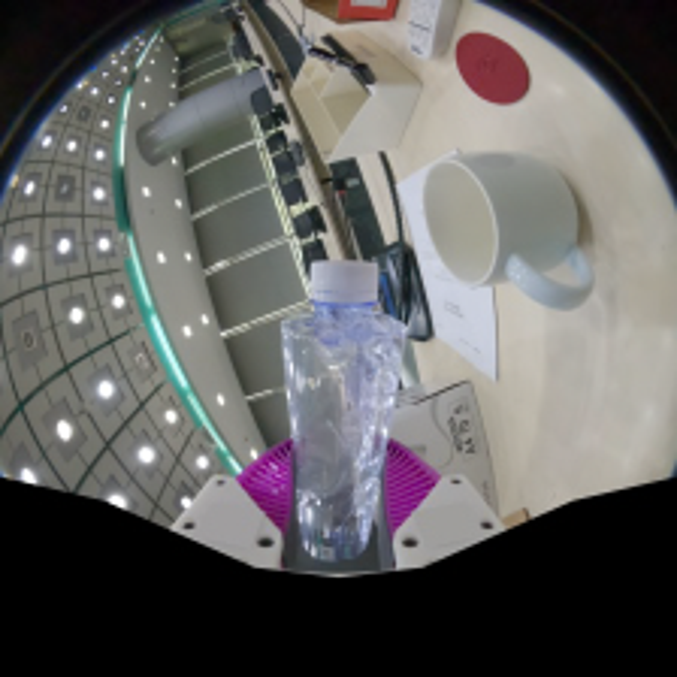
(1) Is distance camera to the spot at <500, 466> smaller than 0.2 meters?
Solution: nope
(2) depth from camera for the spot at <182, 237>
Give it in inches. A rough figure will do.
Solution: About 161 inches from the camera.
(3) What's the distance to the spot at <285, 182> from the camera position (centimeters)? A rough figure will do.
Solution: It's about 459 centimeters away.
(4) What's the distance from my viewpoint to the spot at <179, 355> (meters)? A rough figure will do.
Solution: Roughly 3.15 meters from the viewpoint.
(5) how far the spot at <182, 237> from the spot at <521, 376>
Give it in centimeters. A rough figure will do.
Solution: Somewhere around 537 centimeters.
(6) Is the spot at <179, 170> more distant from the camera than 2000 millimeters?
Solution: yep
